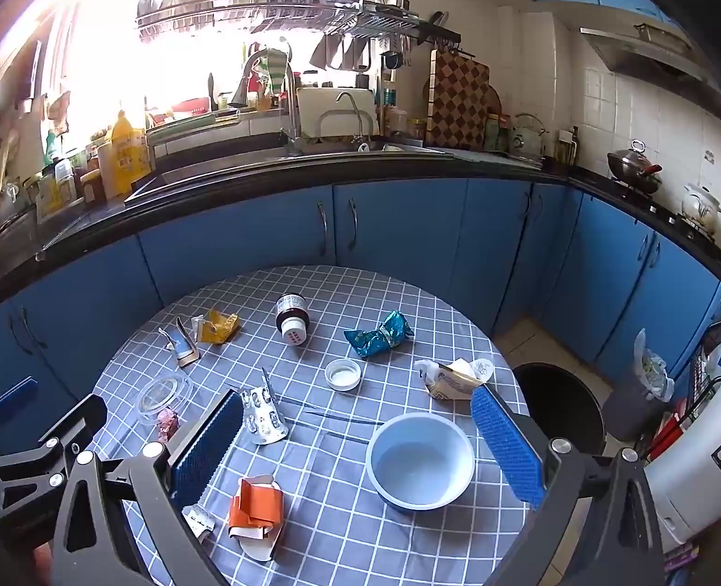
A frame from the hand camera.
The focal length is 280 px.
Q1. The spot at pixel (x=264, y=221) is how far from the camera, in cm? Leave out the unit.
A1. 48.4

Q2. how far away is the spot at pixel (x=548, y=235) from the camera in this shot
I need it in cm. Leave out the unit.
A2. 103.1

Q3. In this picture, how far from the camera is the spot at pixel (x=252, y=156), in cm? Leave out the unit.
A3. 83.3

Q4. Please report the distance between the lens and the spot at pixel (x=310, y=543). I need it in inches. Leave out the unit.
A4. 6.3

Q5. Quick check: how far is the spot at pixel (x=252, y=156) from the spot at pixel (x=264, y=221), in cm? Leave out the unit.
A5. 51.7

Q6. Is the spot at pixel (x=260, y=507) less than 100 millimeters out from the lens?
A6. no

